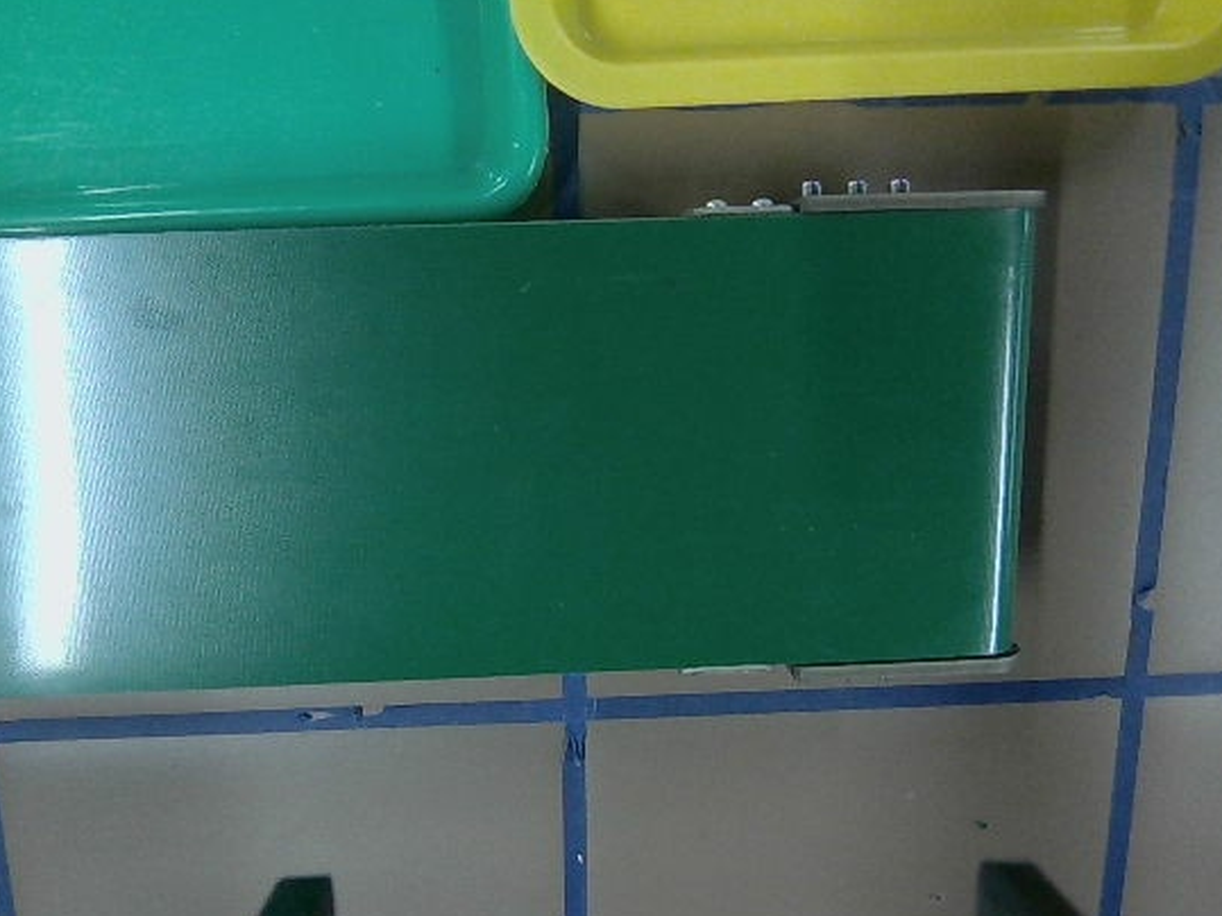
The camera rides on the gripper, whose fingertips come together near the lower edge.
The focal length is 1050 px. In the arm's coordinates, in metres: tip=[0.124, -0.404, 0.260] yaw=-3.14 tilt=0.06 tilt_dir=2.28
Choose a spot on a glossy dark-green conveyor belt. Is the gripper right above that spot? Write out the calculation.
Glossy dark-green conveyor belt: pixel (187, 461)
Spot straight below the gripper: (586, 595)
Offset right in the image ≈ -0.128 m
Offset up in the image ≈ 0.049 m
Image right, in the arm's axes = (cos(yaw), sin(yaw)) = (cos(-3.14), sin(-3.14)) = (-1.000, -0.002)
Image up, in the arm's axes = (-sin(yaw), cos(yaw)) = (0.002, -1.000)
Move = offset right × image right + offset up × image up = -0.128 × (-1.000, -0.002) + 0.049 × (0.002, -1.000) = (0.128, -0.049) m
Target = tip + move = (0.124, -0.404) + (0.128, -0.049) = (0.252, -0.453) m
Length of the move = √(0.128² + (-0.049)²) = 0.137 m
Lined up (within 0.02 m)? 0.137 ≥ 0.02, so no
